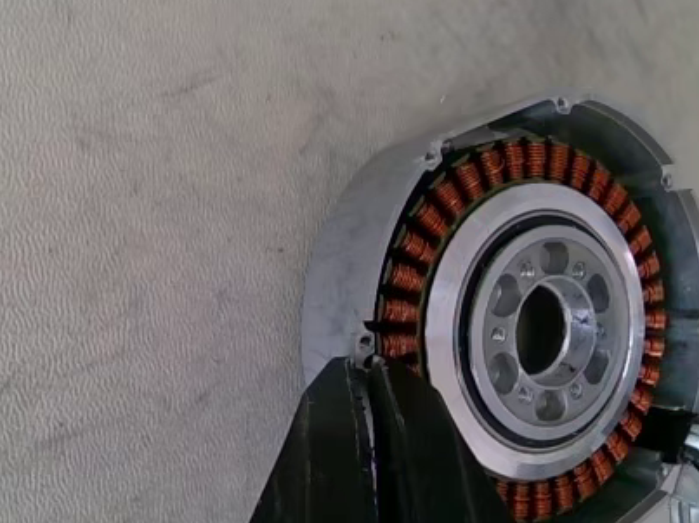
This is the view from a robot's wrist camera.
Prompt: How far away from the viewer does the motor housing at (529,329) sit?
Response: 13.1 cm.

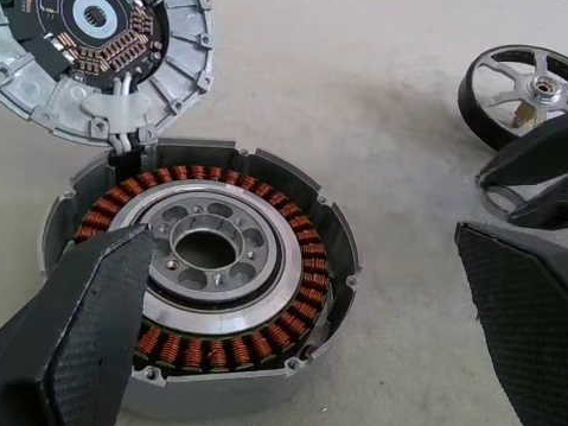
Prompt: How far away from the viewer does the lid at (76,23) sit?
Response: 11.8 cm.

